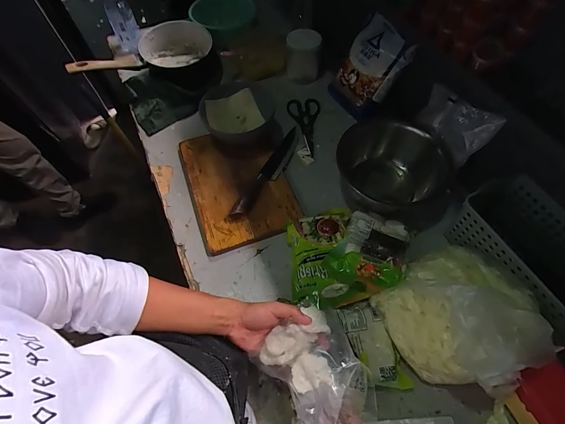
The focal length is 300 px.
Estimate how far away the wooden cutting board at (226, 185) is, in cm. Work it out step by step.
Opposite edges: (207, 134), (243, 246)
True span ≈ 25.1 cm
Apparent span = √((243 − 207)² + (246 − 134)²) = 118 px
Depth = focal length × true span / apparent span = 300 × 25.1 / 118 = 63.8 cm
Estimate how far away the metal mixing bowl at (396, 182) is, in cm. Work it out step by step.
Opposite edges: (339, 173), (456, 173)
True span ≈ 23.0 cm
Apparent span = 456 − 339 = 117 px
Depth = focal length × true span / apparent span = 300 × 23.0 / 117 = 59.0 cm
